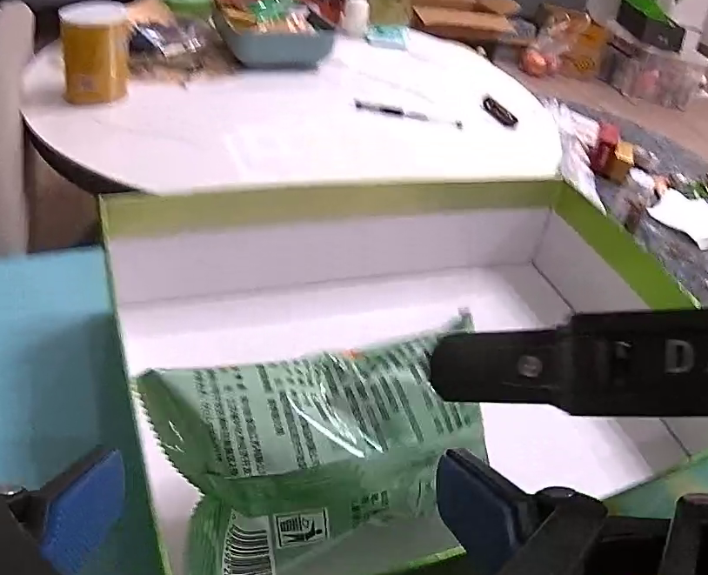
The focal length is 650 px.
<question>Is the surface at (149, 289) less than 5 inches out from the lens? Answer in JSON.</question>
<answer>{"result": false}</answer>
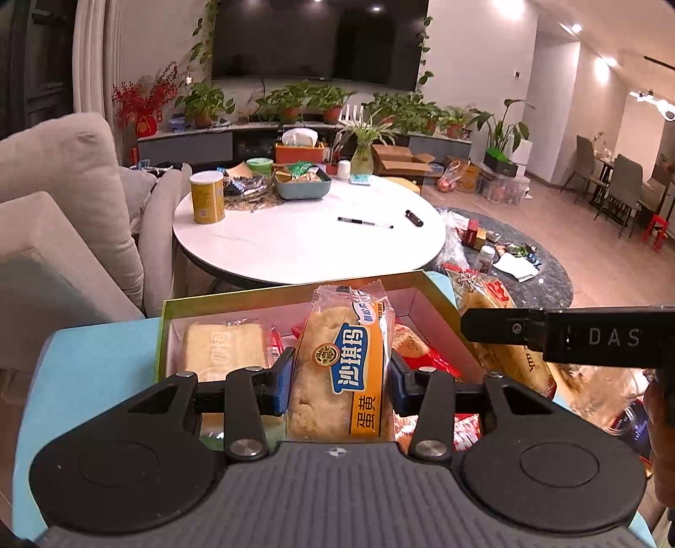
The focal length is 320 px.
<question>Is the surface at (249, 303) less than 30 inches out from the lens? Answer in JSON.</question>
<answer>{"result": true}</answer>
